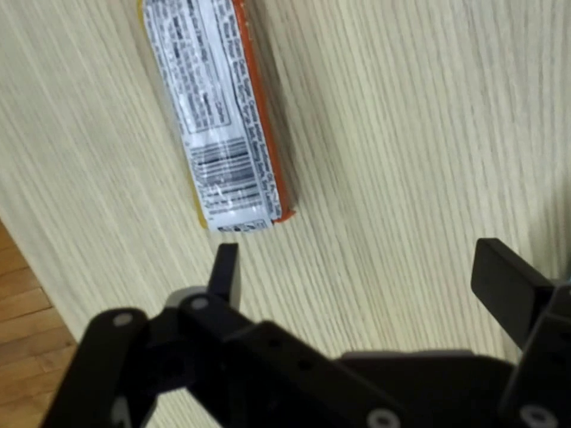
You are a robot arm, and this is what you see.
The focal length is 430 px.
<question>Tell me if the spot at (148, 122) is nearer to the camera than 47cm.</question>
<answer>Yep</answer>
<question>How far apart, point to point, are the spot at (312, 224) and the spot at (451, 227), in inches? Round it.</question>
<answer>Looks like 3in.</answer>
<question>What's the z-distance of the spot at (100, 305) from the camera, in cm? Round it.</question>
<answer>I'd estimate 24cm.</answer>
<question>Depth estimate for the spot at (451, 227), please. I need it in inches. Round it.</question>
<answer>Roughly 9in from the viewpoint.</answer>
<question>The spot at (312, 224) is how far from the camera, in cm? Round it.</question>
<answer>About 23cm from the camera.</answer>
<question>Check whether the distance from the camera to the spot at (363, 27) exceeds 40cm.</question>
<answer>Nope</answer>
